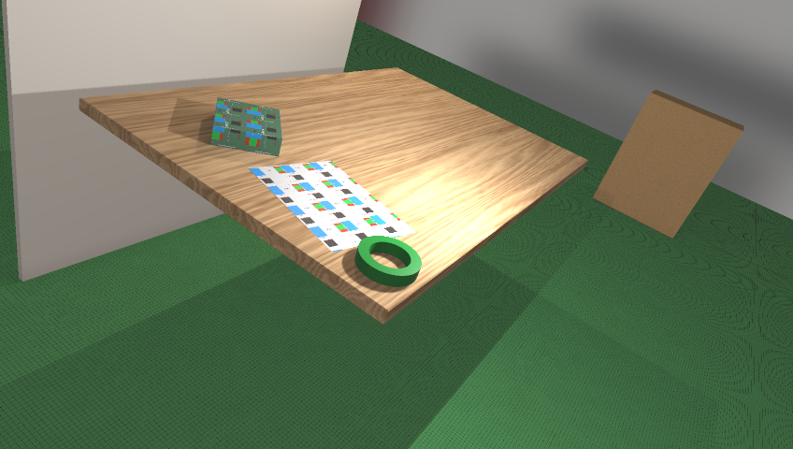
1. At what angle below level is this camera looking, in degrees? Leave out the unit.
29
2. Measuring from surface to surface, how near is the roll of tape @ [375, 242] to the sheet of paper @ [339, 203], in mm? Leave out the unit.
7
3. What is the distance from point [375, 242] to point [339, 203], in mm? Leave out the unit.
168
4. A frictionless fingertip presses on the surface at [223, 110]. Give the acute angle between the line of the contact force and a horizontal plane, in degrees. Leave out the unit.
90
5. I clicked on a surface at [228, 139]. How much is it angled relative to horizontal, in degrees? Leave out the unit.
90
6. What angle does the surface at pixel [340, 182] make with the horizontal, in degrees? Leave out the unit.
0
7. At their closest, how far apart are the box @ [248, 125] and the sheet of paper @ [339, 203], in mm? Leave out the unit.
36
